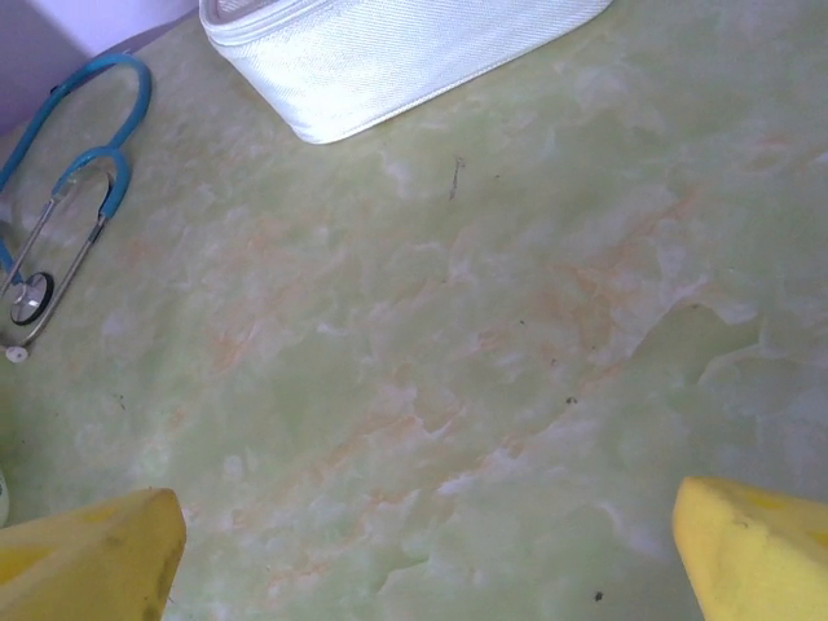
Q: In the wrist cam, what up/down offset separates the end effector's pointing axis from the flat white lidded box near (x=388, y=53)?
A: up 8.5cm
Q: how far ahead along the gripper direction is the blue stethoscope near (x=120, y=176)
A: roughly 34.3cm
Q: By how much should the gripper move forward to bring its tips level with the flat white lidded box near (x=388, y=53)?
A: roughly 23.2cm
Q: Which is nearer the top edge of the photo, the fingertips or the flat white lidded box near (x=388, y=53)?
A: the flat white lidded box near (x=388, y=53)
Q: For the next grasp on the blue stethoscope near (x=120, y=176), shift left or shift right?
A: left
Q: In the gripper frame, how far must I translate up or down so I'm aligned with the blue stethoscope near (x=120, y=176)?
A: up 0.2cm
